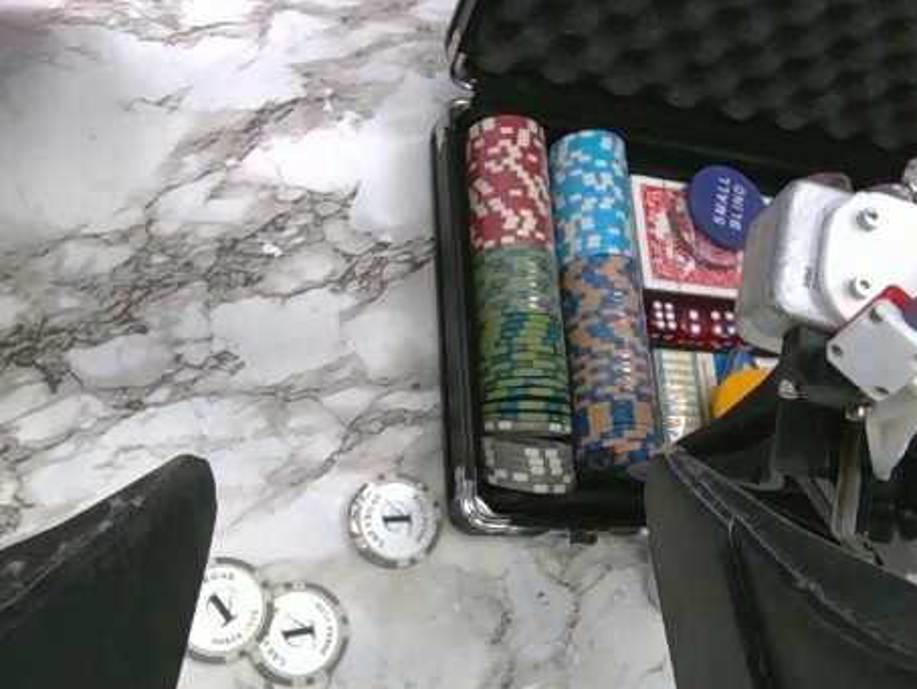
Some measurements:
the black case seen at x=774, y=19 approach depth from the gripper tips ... 31.8 centimeters
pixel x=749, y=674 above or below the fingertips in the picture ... Below
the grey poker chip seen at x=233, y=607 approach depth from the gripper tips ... 6.5 centimeters
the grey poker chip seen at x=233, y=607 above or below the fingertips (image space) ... Below
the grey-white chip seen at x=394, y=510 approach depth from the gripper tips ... 11.0 centimeters
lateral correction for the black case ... Right
